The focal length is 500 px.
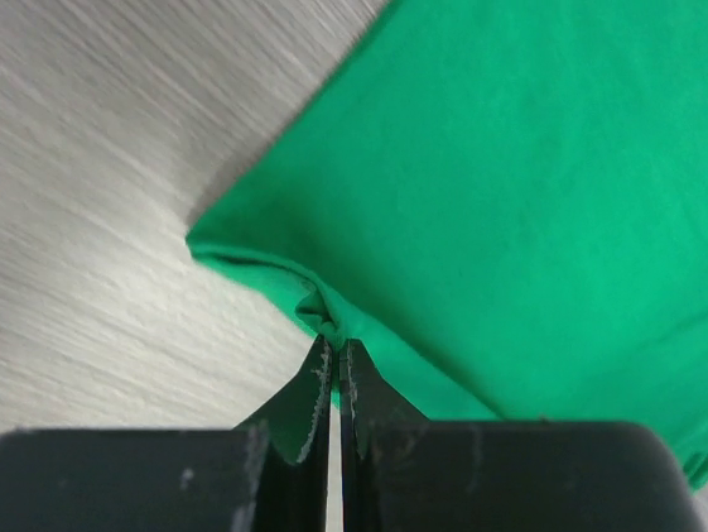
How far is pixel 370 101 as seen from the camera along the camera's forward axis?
22.5 centimetres

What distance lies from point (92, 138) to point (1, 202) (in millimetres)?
45

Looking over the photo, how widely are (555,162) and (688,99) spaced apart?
9.0cm

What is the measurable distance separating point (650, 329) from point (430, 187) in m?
0.234

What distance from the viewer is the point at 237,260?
0.235 metres

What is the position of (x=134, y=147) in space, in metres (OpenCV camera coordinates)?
(-0.090, -0.048, 0.203)

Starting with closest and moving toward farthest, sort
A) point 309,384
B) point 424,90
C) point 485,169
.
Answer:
point 309,384
point 424,90
point 485,169

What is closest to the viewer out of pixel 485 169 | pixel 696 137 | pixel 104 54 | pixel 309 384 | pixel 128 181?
pixel 309 384

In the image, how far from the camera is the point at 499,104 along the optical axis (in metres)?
0.247

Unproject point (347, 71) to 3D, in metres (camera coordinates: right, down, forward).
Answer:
(-0.003, -0.084, 0.216)

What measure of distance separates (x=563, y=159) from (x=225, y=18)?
0.188m

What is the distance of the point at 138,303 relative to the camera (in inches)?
9.15

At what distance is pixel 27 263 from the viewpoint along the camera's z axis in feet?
0.683

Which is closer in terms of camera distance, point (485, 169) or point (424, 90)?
point (424, 90)

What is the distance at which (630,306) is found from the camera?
34.9 centimetres

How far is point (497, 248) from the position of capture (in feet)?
0.941

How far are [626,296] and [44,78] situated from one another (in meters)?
0.356

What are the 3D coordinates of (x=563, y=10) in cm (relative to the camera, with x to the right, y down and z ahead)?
(9.9, -12.0, 23.6)

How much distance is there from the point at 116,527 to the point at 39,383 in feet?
0.818

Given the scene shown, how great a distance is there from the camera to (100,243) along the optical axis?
0.704 feet

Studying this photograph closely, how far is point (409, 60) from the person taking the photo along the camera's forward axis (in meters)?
0.223

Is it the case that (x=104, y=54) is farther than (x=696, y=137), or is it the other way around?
(x=696, y=137)
